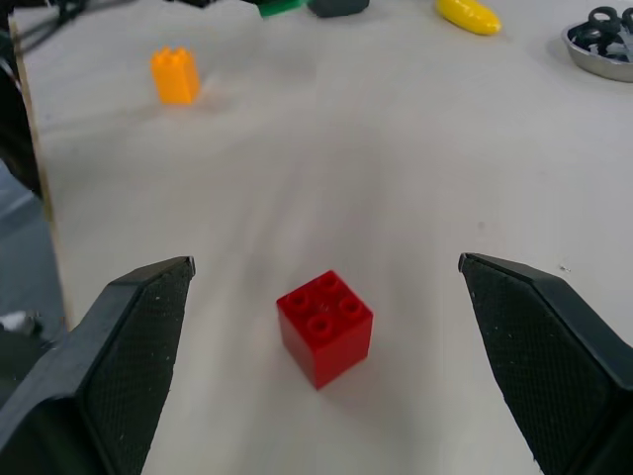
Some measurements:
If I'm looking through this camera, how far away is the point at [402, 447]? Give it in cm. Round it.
about 16 cm
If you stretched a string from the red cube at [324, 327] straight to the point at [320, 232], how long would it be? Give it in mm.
about 99 mm
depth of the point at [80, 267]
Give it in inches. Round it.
about 9 in
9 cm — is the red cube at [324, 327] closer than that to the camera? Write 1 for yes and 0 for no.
0
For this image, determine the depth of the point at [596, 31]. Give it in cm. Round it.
about 44 cm
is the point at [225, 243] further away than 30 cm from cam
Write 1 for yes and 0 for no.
0
